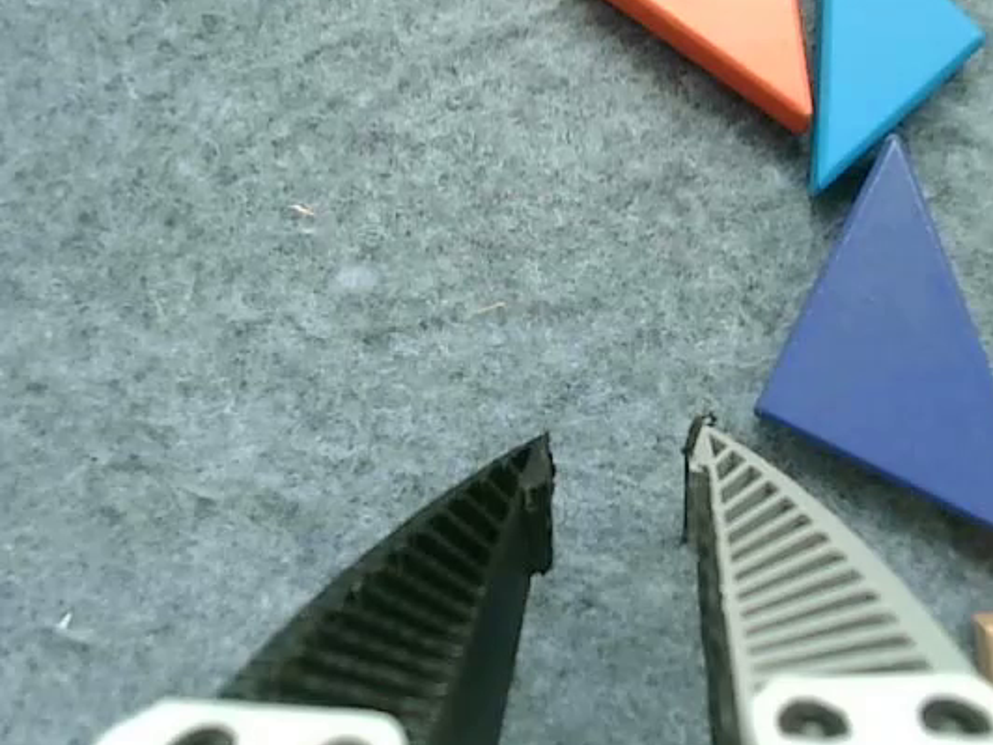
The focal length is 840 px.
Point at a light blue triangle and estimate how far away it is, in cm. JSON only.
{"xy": [893, 38], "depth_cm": 12.9}
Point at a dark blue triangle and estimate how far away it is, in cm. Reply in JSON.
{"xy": [881, 376], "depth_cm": 12.4}
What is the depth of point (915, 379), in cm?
12.3
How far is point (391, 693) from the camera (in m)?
0.081
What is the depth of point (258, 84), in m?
0.153
